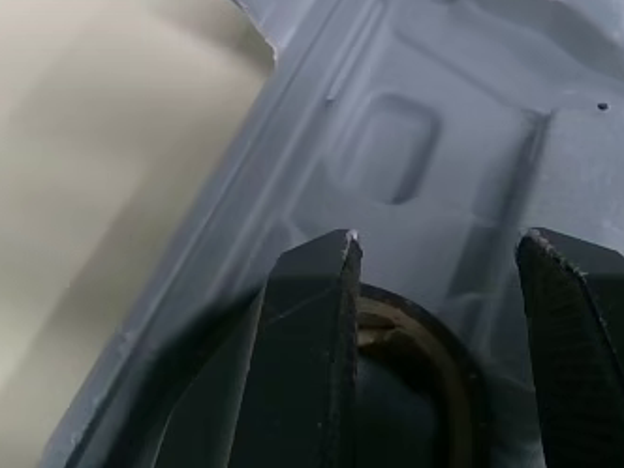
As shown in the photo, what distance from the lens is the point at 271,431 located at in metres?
0.06

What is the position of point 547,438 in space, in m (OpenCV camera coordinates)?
(0.028, 0.025, 0.087)

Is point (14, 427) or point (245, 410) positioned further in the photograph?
point (14, 427)

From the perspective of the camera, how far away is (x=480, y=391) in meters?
0.10

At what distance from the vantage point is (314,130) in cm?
12.2

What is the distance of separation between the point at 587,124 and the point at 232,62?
0.07m

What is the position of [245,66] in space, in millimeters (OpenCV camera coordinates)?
(-13, -33, 144)

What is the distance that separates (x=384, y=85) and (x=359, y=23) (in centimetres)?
1.3

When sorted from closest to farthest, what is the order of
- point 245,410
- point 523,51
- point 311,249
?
point 245,410 → point 311,249 → point 523,51

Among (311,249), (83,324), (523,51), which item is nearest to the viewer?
(311,249)

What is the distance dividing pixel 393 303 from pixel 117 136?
2.37 inches

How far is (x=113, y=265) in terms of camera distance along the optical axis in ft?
0.40

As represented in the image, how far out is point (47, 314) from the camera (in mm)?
117

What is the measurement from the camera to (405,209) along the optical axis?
120mm

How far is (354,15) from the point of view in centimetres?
13.3

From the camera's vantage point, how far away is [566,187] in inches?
4.65

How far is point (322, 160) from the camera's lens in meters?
0.12

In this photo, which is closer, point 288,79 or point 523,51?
point 288,79

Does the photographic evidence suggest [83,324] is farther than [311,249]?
Yes

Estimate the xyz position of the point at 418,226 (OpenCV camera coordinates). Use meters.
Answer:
(0.017, -0.001, 0.119)

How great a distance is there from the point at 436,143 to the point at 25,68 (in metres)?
0.08

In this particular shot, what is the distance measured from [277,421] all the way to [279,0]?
3.07 inches

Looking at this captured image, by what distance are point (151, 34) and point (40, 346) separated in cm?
6.6
